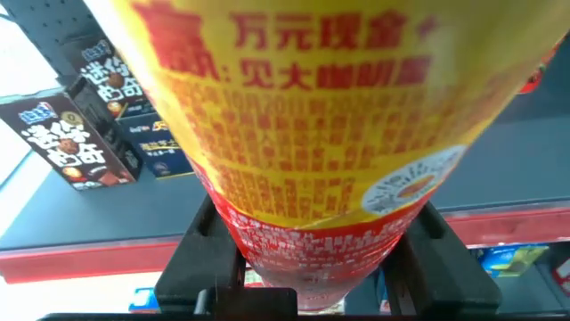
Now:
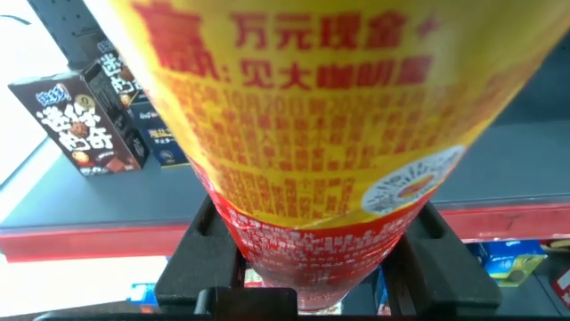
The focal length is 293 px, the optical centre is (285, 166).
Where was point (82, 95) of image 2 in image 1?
[68, 112]
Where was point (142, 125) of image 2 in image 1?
[134, 138]
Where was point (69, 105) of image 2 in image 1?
[55, 123]
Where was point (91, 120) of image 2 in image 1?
[80, 137]
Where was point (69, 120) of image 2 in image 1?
[56, 138]
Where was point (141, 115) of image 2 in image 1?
[131, 129]
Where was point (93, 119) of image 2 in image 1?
[81, 136]
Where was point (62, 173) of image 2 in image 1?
[54, 189]
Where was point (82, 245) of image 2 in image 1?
[80, 264]
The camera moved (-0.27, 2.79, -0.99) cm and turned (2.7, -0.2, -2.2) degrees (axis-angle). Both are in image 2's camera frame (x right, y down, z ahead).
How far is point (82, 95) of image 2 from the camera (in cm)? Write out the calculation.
Match in image 1: (68, 112)
Lens distortion: small
Without the rotation = (68, 112) rotated by (-2.7, 0.2, 2.2) degrees = (73, 118)
Shift in y = 118 − 95 = 23 px
Pixels from centre = 118 − 166 = -48 px
Depth = (focal length × move down − pixels from centre × move ahead) ÷ shift = (293 × 2.79 − (-48) × (-0.99)) ÷ 23 = (817.47 − 47.52) ÷ 23 = 769.95 ÷ 23 = 33.5 cm
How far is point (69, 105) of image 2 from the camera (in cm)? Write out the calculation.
Match in image 1: (55, 123)
Lens distortion: small
Without the rotation = (55, 123) rotated by (-2.7, 0.2, 2.2) degrees = (60, 128)
Shift in y = 128 − 105 = 23 px
Pixels from centre = 128 − 166 = -38 px
Depth = (focal length × move down − pixels from centre × move ahead) ÷ shift = (293 × 2.79 − (-38) × (-0.99)) ÷ 23 = (817.47 − 37.62) ÷ 23 = 779.85 ÷ 23 = 33.9 cm
